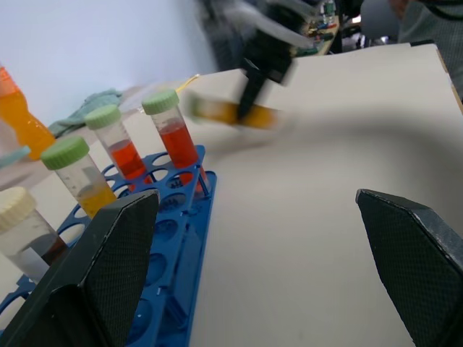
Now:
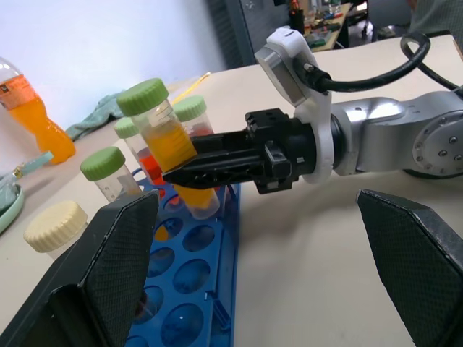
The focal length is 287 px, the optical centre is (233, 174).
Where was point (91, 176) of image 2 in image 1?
[50, 165]
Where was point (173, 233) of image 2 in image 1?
hidden
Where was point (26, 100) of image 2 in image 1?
[5, 92]
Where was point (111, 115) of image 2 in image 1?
hidden
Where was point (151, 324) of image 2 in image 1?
hidden
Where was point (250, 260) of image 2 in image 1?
[216, 258]
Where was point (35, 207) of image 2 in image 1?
hidden
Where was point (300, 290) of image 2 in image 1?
[263, 289]
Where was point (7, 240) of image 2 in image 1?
out of view
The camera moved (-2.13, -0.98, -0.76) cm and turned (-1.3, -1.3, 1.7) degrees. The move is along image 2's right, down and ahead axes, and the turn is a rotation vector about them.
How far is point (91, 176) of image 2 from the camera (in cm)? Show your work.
In image 1: (50, 165)
Lens distortion: small
Without the rotation = (50, 165) rotated by (1.3, 1.3, -1.7) degrees = (59, 164)
Disparity in x = 59 - 91 = -32 px
Pixels from centre = 59 - 233 = -174 px
Depth = (focal length · move right - pixels from centre · move ahead) / disparity = (287 · (-2.13) - (-174) · (-0.76)) / (-32) = (-611.31 - 132.24) / (-32) = -743.55 / (-32) = 23.2 cm
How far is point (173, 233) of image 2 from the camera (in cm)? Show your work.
In image 1: hidden, so can't triangulate
Depth ≈ 25.0 cm
